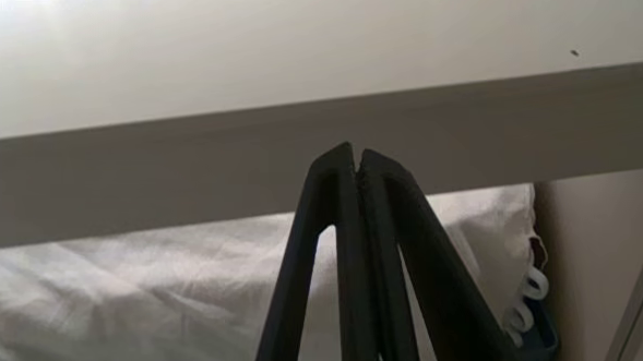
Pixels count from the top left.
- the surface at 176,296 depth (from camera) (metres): 0.75
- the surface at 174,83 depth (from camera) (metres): 0.46
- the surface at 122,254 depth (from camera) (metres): 0.77
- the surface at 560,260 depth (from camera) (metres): 0.80
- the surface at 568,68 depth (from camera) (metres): 0.46
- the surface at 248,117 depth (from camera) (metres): 0.44
